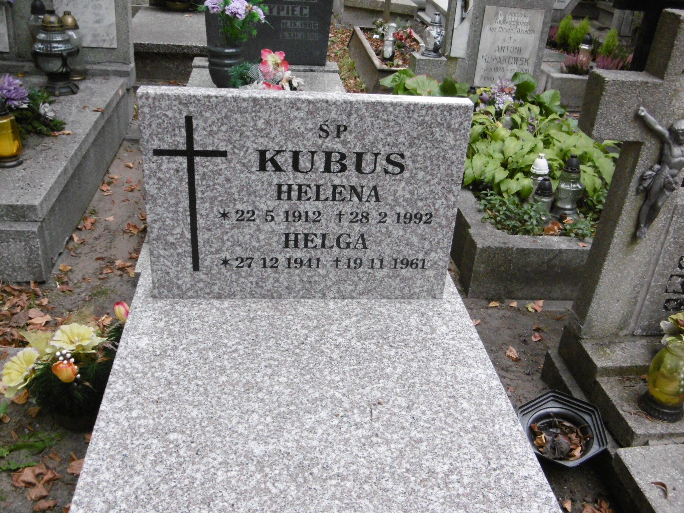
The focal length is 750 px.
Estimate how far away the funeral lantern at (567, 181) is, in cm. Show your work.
Edge pixels: (577, 155), (556, 217)
Real span ~ 25.5 cm
Span in the image = sqrt((577 - 556)**2 + (217 - 155)**2) = 65 px
Distance from the camera = focal length * real span / span in the image = 750 * 25.5 / 65 = 294.2 cm
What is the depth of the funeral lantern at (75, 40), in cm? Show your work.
Edge pixels: (69, 10), (79, 80)
Real span ~ 35.3 cm
Span in the image = sqrt((79 - 69)**2 + (80 - 10)**2) = 71 px
Distance from the camera = focal length * real span / span in the image = 750 * 35.3 / 71 = 372.9 cm
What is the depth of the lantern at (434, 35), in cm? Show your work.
Edge pixels: (437, 12), (431, 57)
Real span ~ 26.2 cm
Span in the image = sqrt((437 - 431)**2 + (57 - 12)**2) = 45 px
Distance from the camera = focal length * real span / span in the image = 750 * 26.2 / 45 = 436.7 cm
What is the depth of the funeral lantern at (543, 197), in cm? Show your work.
Edge pixels: (546, 176), (549, 213)
Real span ~ 14.3 cm
Span in the image = sqrt((549 - 546)**2 + (213 - 176)**2) = 37 px
Distance from the camera = focal length * real span / span in the image = 750 * 14.3 / 37 = 289.9 cm
